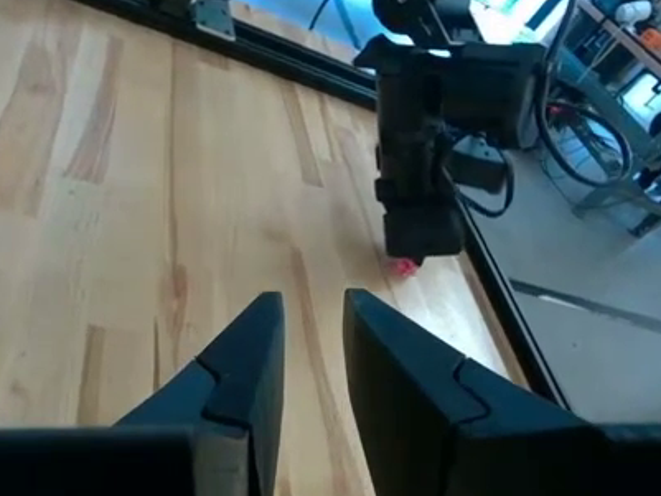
Question: The point at [226, 226] to the point at [190, 170], how far? In centimetres, please. Reply in plain English.
Answer: About 6.8 cm apart.

Question: How far away from the viewer does the point at [226, 226] sit? In centimetres, please. Reply in plain English.
Answer: It's 45.2 cm away.

Question: The point at [221, 302] or the point at [396, 463]: which one is nearer the camera? Reply in plain English.
Answer: The point at [396, 463] is closest.

Question: Tell me which of the point at [190, 170] and the point at [571, 269] is more distant from the lens. Reply in plain English.
Answer: The point at [571, 269] lies farther out.

Question: Pick the farther one: the point at [594, 355] or the point at [65, 234]. Reply in plain English.
Answer: The farther one is the point at [594, 355].

Question: From the point at [594, 355], how far is the point at [65, 234]? In centimetres, please. Reply in plain English.
Answer: ~261.8 cm

Question: Quick check: how far is the point at [571, 269] from the point at [221, 302]? In centimetres, please. Reply in plain English.
Answer: 294.4 cm or so.

